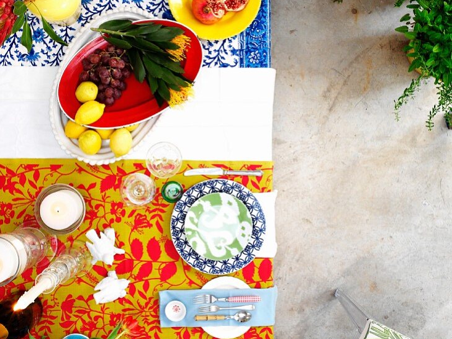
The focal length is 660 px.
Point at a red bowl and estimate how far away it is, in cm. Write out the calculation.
Position in the image: (135, 90)
Edges: (60, 106), (202, 57)
Apparent size = sqrt((202 - 60)**2 + (106 - 57)**2) = 150 px
Real size ~ 41.5 cm
Depth = focal length * real size / apparent size = 660 * 41.5 / 150 = 182.6 cm
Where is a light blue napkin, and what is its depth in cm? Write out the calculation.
Position in the image: (193, 310)
Edges: (160, 307), (275, 307)
Apparent size = 275 - 160 = 115 px
Real size ~ 32.3 cm
Depth = focal length * real size / apparent size = 660 * 32.3 / 115 = 185.4 cm
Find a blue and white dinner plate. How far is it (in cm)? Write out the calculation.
Position in the image: (184, 238)
Edges: (210, 274), (225, 180)
Apparent size = sqrt((225 - 210)**2 + (274 - 180)**2) = 95 px
Real size ~ 26.8 cm
Depth = focal length * real size / apparent size = 660 * 26.8 / 95 = 186.2 cm
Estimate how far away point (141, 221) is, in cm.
188.1
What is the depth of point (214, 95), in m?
1.90
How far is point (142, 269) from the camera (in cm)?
187.5
